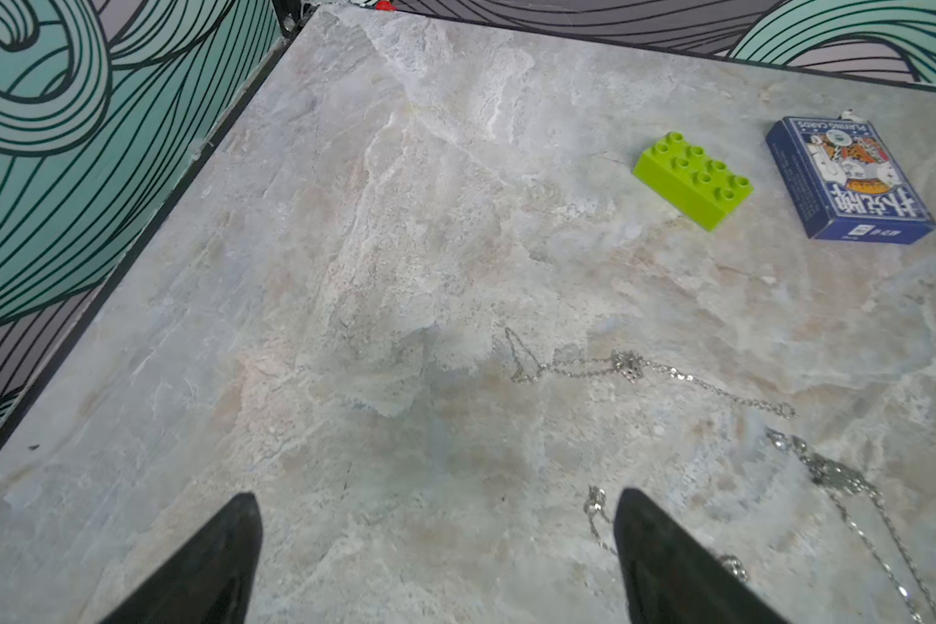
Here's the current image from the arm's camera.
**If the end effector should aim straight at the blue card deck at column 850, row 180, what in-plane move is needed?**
26.4 cm to the right and 2.8 cm up

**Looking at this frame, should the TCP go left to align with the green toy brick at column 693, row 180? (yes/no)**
No

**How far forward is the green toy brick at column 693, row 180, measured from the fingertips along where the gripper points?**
Approx. 19.2 cm

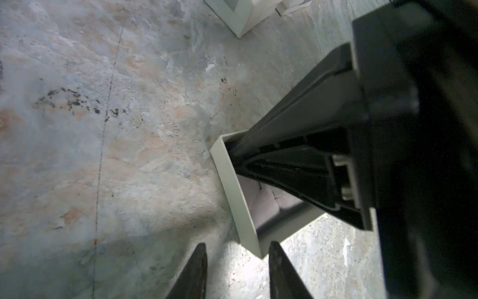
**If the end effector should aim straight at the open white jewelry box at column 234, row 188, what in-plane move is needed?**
0.1 cm to the left and 1.7 cm up

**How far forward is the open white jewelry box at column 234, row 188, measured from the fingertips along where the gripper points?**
Approx. 2.8 cm

